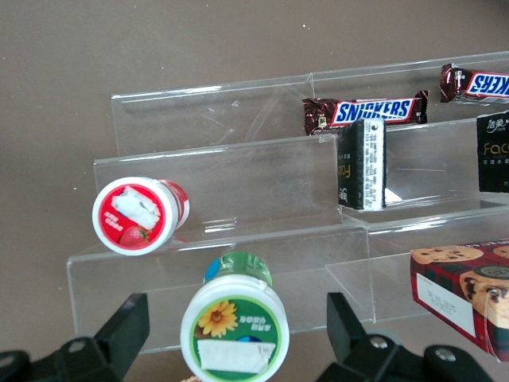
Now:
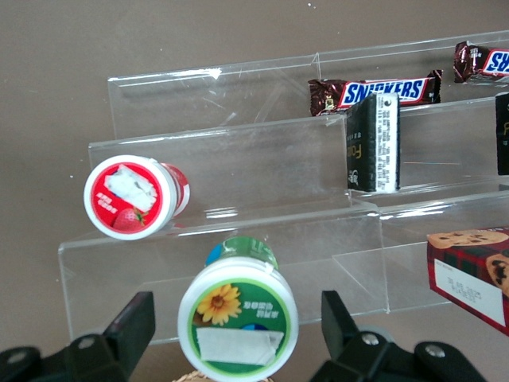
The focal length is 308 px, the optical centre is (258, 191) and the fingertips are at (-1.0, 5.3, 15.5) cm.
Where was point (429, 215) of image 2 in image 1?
[413, 230]
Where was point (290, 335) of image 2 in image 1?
[281, 346]
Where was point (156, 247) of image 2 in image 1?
[158, 260]
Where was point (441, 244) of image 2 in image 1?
[422, 260]
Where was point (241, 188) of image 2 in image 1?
[238, 203]
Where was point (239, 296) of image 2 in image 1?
[236, 311]
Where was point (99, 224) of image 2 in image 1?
[105, 240]
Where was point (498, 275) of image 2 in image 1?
[469, 291]
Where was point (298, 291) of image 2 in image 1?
[291, 302]
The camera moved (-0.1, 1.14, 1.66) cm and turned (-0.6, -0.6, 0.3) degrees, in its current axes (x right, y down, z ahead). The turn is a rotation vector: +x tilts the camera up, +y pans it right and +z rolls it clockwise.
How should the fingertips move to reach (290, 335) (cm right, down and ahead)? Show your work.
In image 1: (281, 346)
Lens distortion: small
Without the rotation = (281, 346) rotated by (0.6, 0.6, -0.3) degrees = (285, 342)
Disparity in y = 342 − 335 = 7 px, too small to triangulate
Estimated depth ≈ 13.6 cm
Right of the camera = (x − centre x) × depth ÷ focal length = (290 − 258) × 13.6 ÷ 308 = 1.4 cm
Down from the camera = (y − centre y) × depth ÷ focal length = (335 − 191) × 13.6 ÷ 308 = 6.4 cm
From the fingertips = (right, down, depth) − fingertips = (1.4, 6.4, 13.6) − (-1.0, 5.3, 15.5) = (2.4, 1.1, -1.9) cm
Between the fingers? maybe
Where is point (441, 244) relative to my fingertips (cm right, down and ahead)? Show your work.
In image 1: (422, 260)
Lens distortion: small
Without the rotation = (422, 260) rotated by (0.6, 0.6, -0.3) degrees = (426, 256)
Disparity in x = 426 − 441 = -15 px
Pixels from centre = 426 − 258 = 168 px
Depth = (focal length × move right − pixels from centre × move ahead) ÷ disparity = (308 × (-0.1) − 168 × 1.66) ÷ (-15) = (-30.8 − 278.88) ÷ (-15) = -309.68 ÷ (-15) = 20.6 cm
Right of the camera = (x − centre x) × depth ÷ focal length = (441 − 258) × 20.6 ÷ 308 = 12.2 cm
Down from the camera = (y − centre y) × depth ÷ focal length = (244 − 191) × 20.6 ÷ 308 = 3.5 cm
From the fingertips = (right, down, depth) − fingertips = (12.2, 3.5, 20.6) − (-1.0, 5.3, 15.5) = (13.2, -1.8, 5.1) cm
Between the fingers? no
